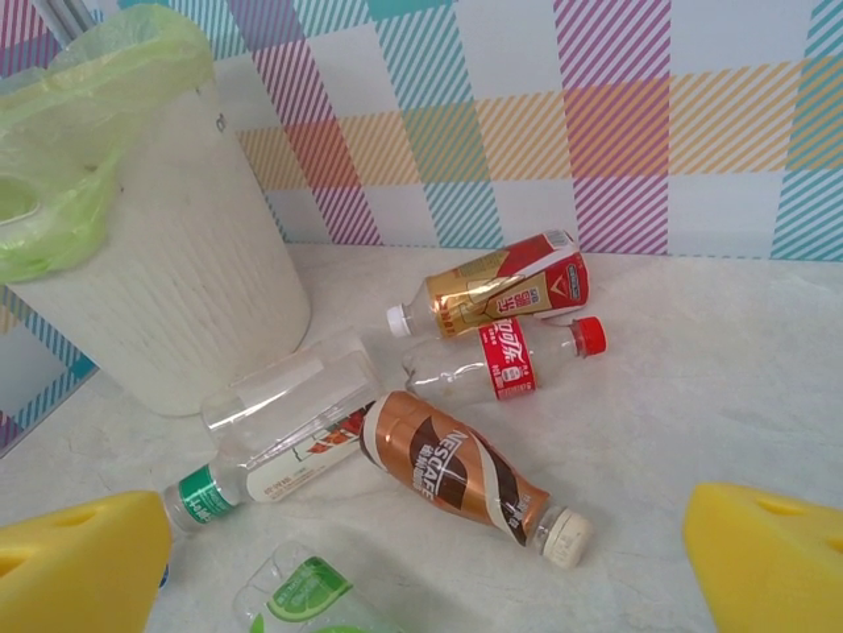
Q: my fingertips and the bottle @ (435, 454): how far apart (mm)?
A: The distance separating the bottle @ (435, 454) from the fingertips is 253 millimetres.
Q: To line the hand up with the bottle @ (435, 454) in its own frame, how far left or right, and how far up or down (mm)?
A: The sideways and vertical offset from the gripper's axis to the bottle @ (435, 454) is 11 millimetres to the right and 157 millimetres down.
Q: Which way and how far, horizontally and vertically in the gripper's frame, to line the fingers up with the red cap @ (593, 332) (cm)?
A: Aligning the claw with the red cap @ (593, 332) in the tool frame takes 13.5 centimetres to the right and 11.4 centimetres down.
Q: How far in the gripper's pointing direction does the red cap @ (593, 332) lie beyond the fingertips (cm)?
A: Measured along the approach axis, the fingertips are short of the red cap @ (593, 332) by 28.7 centimetres.
